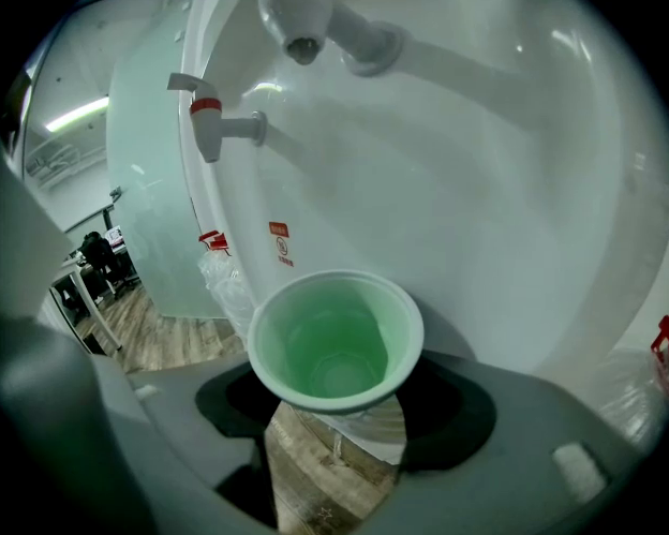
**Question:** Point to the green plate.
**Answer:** I can't answer that: there isn't a green plate in the photo.

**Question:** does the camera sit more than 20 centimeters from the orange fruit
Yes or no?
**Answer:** I'd need a view that shows the orange fruit, and this one doesn't.

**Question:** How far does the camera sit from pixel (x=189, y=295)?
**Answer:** Looks like 85.5 centimeters.

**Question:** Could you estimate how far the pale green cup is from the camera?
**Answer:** 10.0 centimeters, roughly.

